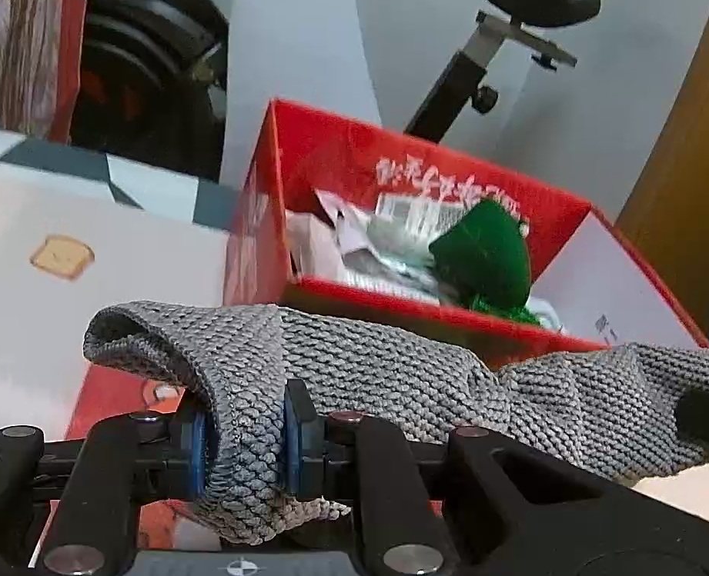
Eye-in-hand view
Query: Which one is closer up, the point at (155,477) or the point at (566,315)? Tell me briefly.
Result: Looks like the point at (155,477).
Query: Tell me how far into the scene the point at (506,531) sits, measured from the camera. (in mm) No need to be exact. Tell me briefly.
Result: 70 mm.
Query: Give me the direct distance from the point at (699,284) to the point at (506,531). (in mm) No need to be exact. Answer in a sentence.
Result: That's roughly 1006 mm.
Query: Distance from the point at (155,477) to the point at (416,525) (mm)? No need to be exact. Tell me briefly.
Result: Roughly 48 mm in a straight line.
